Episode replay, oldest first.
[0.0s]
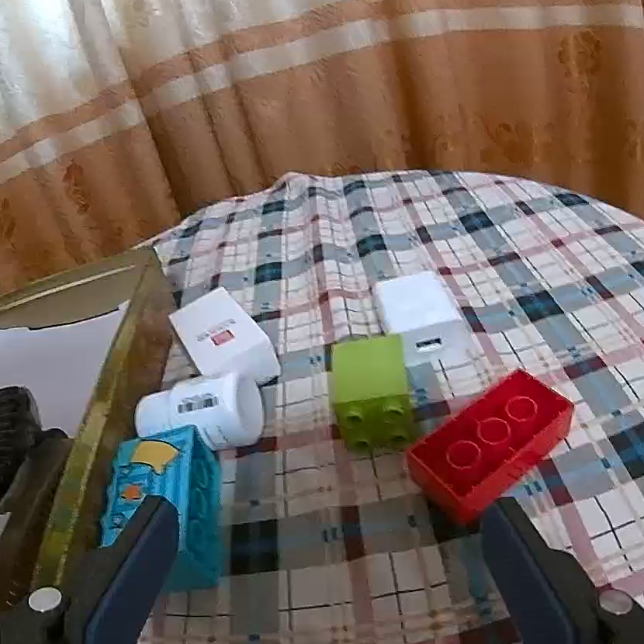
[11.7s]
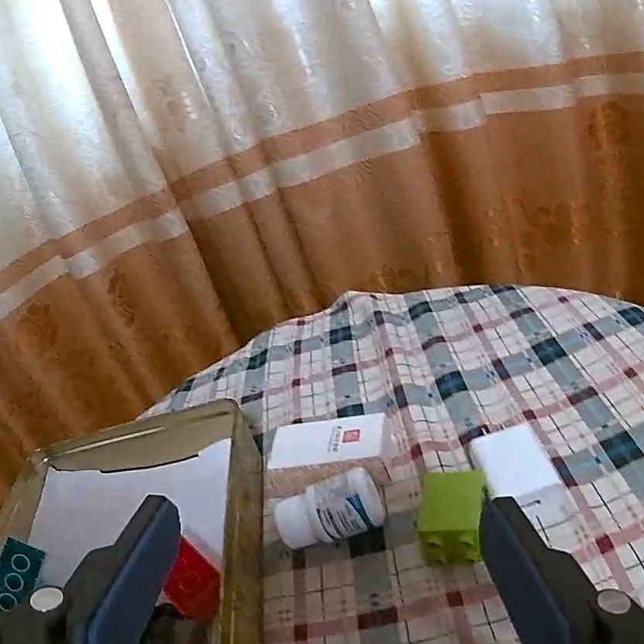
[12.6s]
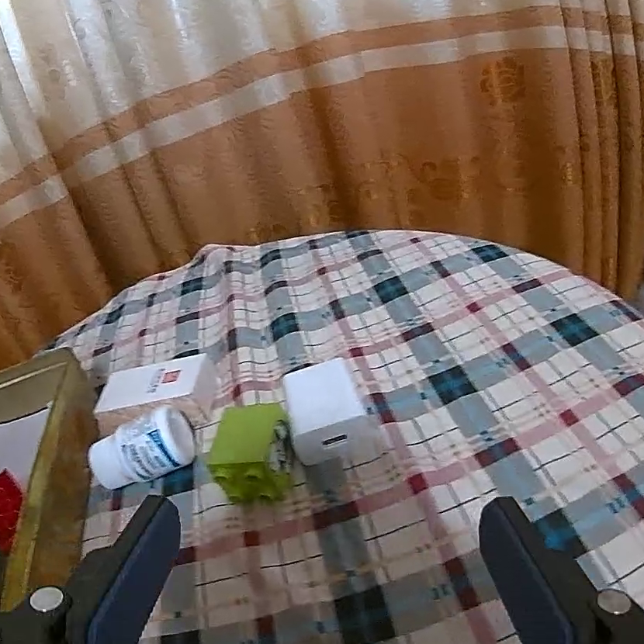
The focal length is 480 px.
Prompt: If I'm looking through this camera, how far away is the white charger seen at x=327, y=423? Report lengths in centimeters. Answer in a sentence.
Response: I'd estimate 23.1 centimetres.

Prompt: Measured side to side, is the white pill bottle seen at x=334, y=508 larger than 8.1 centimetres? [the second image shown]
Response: No.

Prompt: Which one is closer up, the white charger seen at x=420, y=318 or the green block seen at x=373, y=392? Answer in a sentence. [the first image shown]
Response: The green block is closer to the camera.

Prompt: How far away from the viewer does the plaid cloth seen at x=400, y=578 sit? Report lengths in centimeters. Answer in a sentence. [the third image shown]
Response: The plaid cloth seen at x=400, y=578 sits about 18.1 centimetres away.

